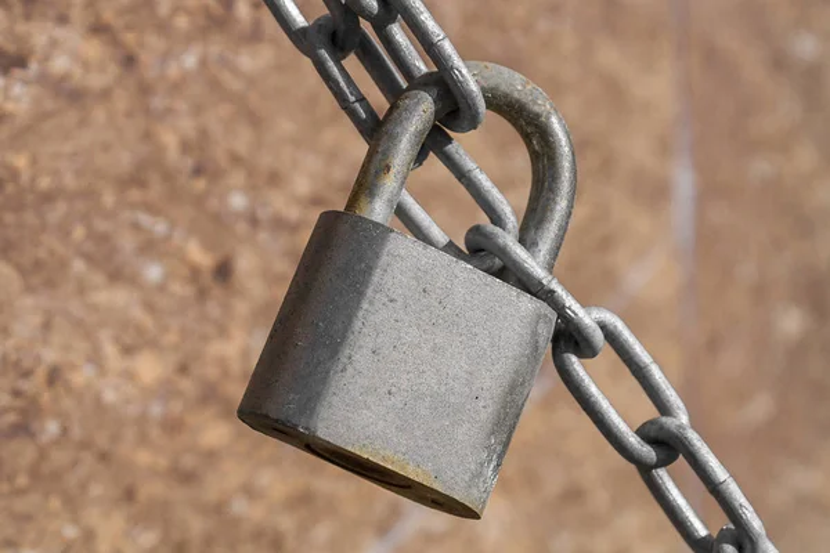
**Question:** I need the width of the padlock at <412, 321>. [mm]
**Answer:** 47mm

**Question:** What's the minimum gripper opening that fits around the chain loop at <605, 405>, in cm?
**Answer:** 1.6cm

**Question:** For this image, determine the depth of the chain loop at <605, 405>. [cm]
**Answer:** 33.0cm

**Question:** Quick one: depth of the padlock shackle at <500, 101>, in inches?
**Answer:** 13.0in

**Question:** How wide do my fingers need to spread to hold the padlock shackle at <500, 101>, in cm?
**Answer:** 3.9cm

